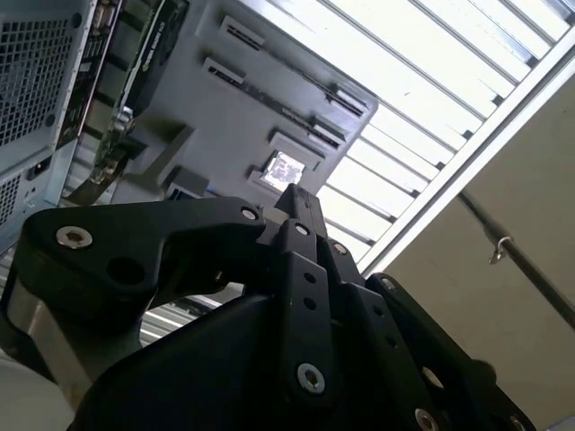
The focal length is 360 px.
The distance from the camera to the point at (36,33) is 8.4 in.
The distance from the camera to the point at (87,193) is 11.0 in.
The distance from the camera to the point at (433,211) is 15.9 in.
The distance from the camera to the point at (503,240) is 20.7 in.
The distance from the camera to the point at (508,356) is 69.3 in.
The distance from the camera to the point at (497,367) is 71.1 in.
